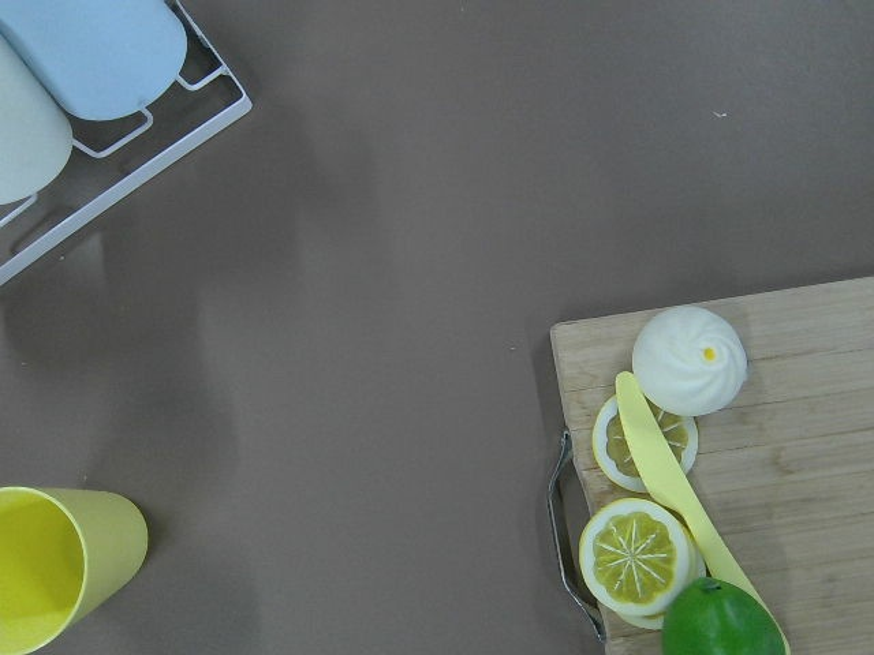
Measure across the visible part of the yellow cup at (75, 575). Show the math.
Real size ≈ 6.5 cm
Edges: (75, 490), (75, 622)
Size in pixels = 622 - 490 = 132 px
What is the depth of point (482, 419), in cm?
37.7
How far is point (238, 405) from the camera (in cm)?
38.2
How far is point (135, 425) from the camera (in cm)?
38.2
